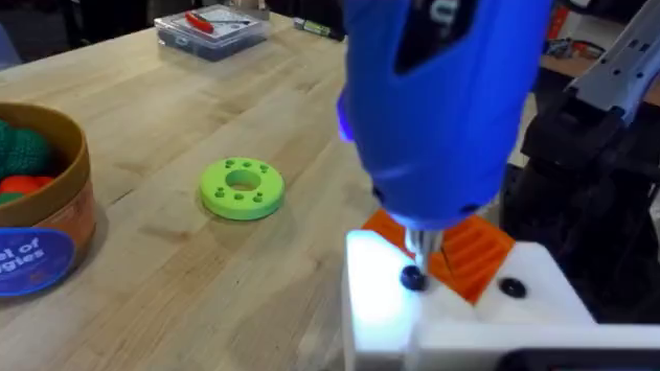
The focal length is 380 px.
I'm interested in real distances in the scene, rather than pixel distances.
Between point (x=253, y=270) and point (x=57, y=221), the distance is 15 cm.
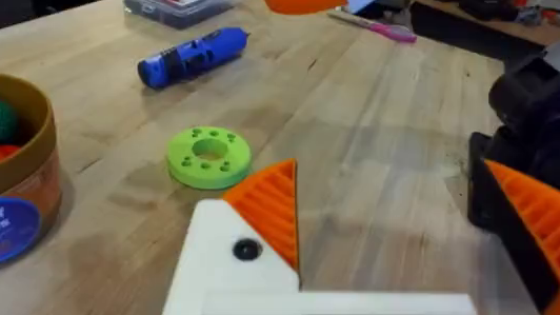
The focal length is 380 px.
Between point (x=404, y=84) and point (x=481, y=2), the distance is 119 cm.
